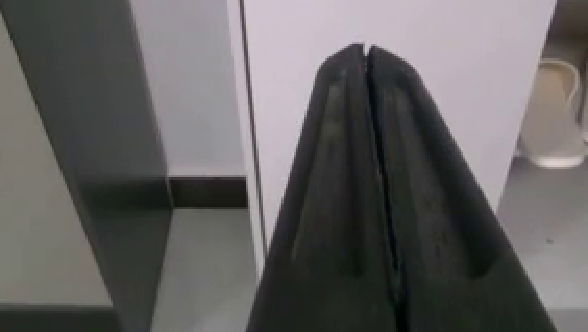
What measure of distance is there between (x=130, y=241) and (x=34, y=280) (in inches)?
4.71

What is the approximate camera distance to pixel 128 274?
0.875 metres

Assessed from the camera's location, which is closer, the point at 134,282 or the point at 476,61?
the point at 476,61

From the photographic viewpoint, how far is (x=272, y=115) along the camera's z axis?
1.975 ft

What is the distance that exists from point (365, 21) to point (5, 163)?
36.6cm

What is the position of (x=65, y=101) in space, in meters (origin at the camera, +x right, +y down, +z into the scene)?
(-0.213, -0.061, 0.649)

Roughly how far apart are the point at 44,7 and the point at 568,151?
526 mm

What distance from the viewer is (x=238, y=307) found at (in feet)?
3.324

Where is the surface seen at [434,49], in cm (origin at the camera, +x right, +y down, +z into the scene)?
(11.1, -9.3, 54.6)

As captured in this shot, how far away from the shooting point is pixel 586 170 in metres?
0.956

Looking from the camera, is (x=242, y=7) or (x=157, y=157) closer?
(x=242, y=7)

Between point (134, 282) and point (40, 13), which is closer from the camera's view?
point (40, 13)

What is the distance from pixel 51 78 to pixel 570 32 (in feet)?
1.980

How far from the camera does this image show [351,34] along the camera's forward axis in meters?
0.532

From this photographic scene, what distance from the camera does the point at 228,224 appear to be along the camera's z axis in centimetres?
109.9

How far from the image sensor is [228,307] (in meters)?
1.017

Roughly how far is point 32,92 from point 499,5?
0.387 metres

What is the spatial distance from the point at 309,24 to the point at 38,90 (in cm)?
24.1

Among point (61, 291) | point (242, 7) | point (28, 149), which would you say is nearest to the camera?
point (242, 7)

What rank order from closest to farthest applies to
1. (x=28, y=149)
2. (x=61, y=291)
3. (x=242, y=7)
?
(x=242, y=7) < (x=28, y=149) < (x=61, y=291)

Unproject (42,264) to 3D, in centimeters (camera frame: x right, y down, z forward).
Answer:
(-27.8, 10.6, 78.6)

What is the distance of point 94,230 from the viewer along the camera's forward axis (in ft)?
2.443

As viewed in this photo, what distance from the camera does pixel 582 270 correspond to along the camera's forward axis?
2.885 ft
